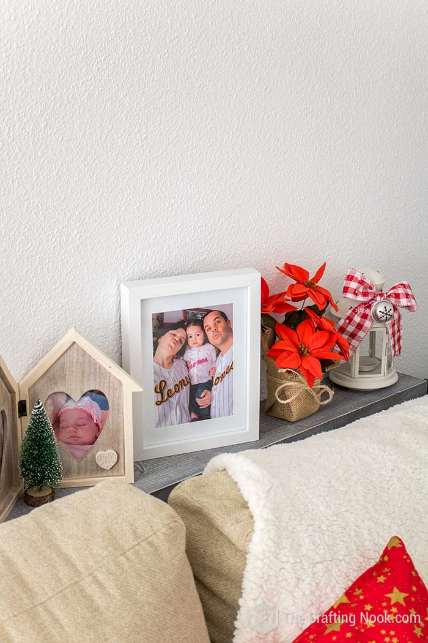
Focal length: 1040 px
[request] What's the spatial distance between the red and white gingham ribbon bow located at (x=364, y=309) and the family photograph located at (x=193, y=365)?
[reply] 0.33 metres
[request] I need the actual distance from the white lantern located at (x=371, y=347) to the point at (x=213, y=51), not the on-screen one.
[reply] 0.58 metres
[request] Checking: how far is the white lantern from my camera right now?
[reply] 1.78 metres
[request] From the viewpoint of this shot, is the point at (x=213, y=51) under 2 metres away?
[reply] Yep
